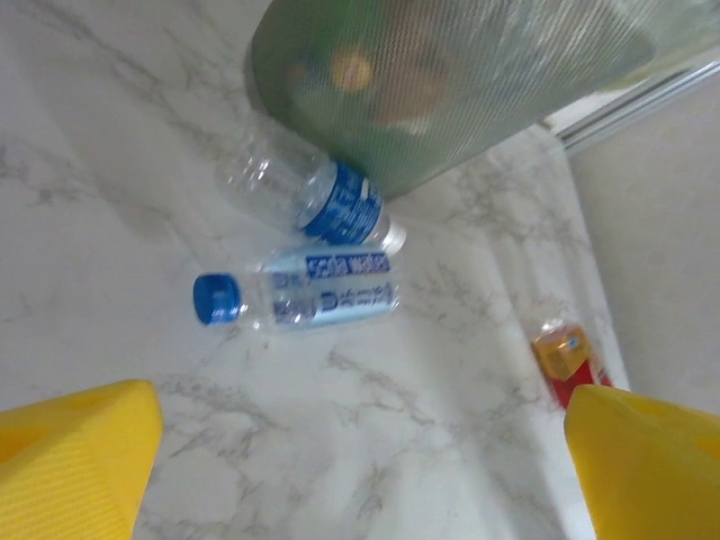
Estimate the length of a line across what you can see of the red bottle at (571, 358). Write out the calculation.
Physical span ≈ 6.2 cm
Endpoints: (543, 373), (592, 347)
Apparent span = sqrt((592 - 543)^2 + (373 - 347)^2) = 55 px
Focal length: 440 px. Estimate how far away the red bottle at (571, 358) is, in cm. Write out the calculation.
Distance = focal length * physical span / apparent span = 440 * 6.2 / 55 = 49.6 cm
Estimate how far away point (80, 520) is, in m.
0.071
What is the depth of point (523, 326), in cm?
54.1
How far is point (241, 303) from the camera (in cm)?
27.1
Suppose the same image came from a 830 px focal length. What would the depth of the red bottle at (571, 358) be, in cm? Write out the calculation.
Distance = focal length * physical span / apparent span = 830 * 6.2 / 55 = 93.6 cm
